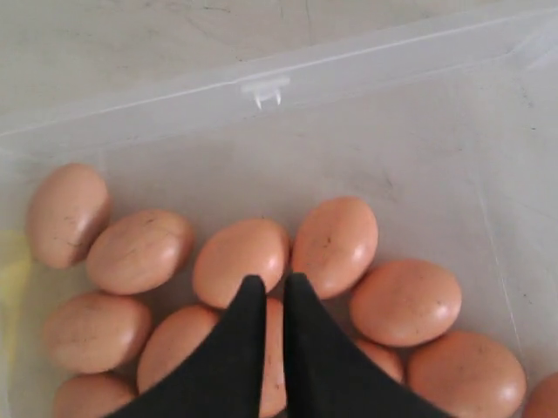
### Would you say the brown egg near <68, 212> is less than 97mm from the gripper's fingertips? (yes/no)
No

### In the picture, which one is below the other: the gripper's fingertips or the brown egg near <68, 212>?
The gripper's fingertips

